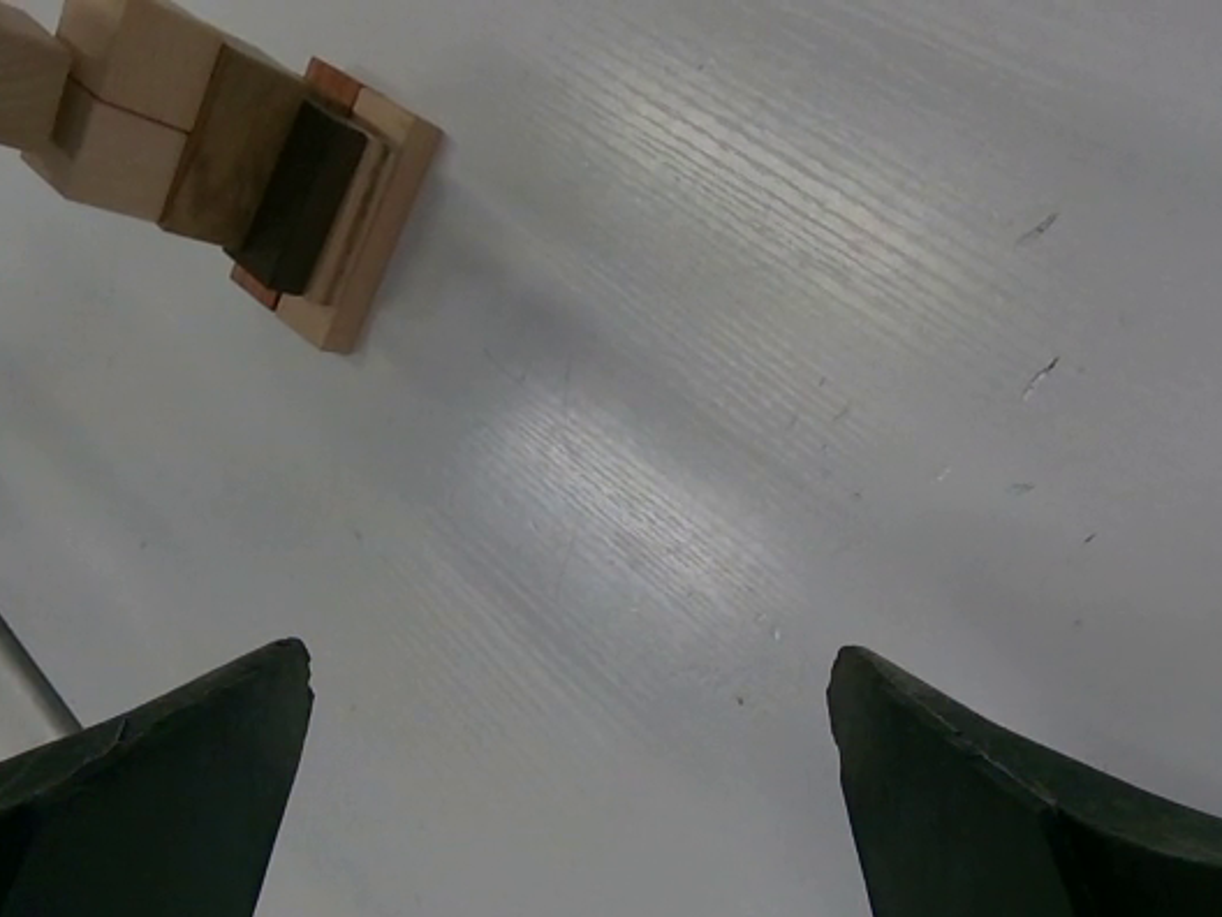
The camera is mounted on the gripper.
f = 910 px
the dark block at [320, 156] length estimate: 2.3 inches
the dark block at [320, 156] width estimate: 0.9 inches
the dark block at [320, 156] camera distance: 11.5 inches
